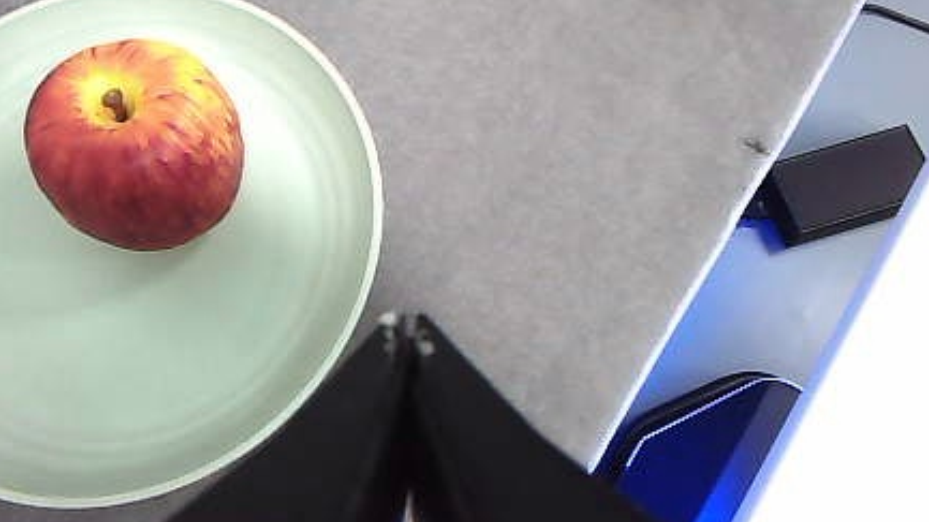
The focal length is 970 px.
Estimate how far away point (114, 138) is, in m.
0.306
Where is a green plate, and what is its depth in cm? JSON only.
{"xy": [63, 370], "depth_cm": 36.0}
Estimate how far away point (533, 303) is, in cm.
36.5
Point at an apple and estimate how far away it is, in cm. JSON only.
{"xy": [129, 127], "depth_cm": 30.7}
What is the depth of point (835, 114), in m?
1.175
